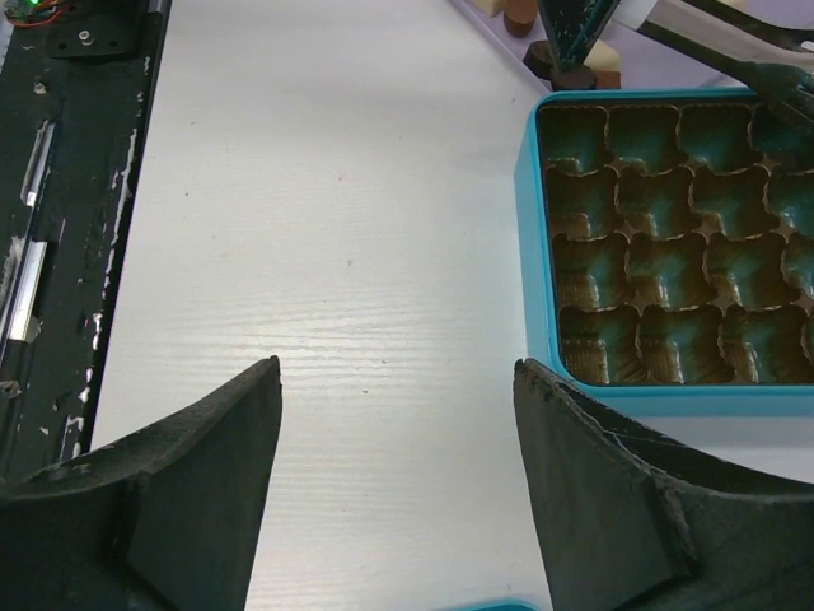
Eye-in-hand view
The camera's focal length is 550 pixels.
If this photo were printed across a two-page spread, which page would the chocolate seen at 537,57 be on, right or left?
right
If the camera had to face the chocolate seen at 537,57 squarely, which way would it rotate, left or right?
right
